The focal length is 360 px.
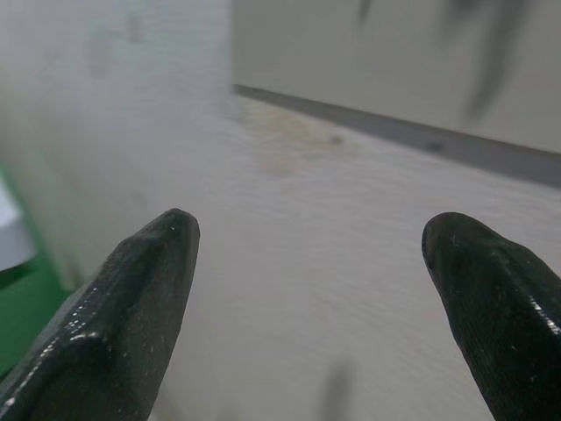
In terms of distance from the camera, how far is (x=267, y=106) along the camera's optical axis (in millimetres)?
229

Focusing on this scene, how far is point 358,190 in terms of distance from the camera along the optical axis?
20.1 cm

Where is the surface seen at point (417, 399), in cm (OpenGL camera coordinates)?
(8.4, -11.8, -21.7)

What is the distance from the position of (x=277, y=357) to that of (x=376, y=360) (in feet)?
0.383

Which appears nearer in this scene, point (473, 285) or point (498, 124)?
point (473, 285)

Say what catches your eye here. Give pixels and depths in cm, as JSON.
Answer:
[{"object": "grey panel", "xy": [394, 61], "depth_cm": 16.0}]

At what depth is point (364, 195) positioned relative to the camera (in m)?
0.199

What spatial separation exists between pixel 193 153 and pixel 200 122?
3.4 centimetres

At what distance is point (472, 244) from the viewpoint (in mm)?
79

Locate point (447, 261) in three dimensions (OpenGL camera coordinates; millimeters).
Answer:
(41, -14, -88)

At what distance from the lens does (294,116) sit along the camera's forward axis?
0.217 metres

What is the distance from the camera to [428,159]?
0.166 m

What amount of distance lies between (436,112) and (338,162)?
0.062 meters

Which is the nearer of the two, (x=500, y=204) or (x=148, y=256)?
(x=148, y=256)

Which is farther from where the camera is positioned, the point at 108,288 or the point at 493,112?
the point at 493,112

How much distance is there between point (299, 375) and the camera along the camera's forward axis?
30.6cm

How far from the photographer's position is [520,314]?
63mm
